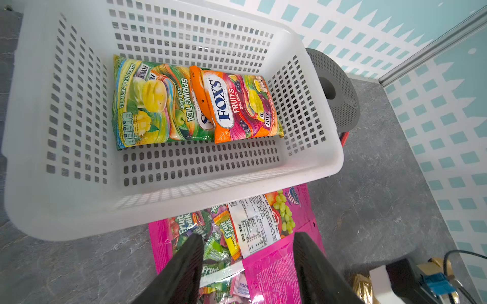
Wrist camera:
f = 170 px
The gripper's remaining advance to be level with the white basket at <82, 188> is 2.6 inches.
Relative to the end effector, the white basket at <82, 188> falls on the left.
